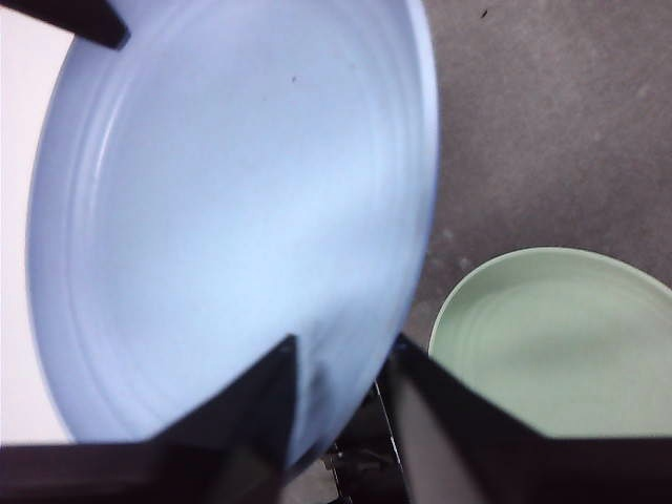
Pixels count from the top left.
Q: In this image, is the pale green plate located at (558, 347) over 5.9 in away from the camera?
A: yes
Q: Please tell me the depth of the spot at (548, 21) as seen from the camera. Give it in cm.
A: approx. 29.9 cm
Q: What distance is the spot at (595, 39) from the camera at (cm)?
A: approx. 27.9 cm
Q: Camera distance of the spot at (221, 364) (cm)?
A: approx. 16.7 cm
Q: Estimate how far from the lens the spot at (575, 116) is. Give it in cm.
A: approx. 29.1 cm
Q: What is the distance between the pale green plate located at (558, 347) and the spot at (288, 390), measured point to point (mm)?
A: approx. 256 mm
